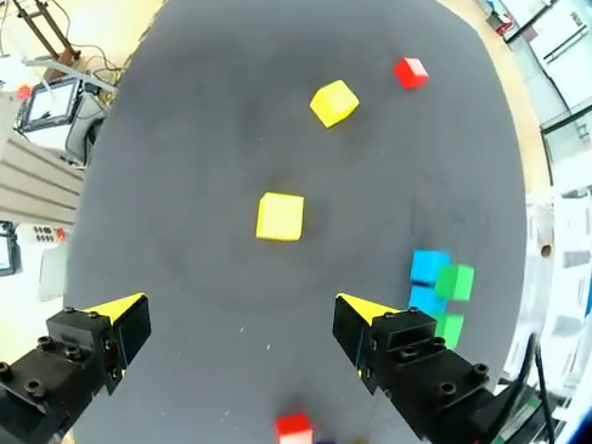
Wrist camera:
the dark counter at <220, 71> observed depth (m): 0.217
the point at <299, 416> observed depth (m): 0.202
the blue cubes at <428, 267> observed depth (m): 0.229
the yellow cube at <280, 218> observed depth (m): 0.186
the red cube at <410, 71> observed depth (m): 0.256
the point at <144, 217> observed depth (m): 0.188
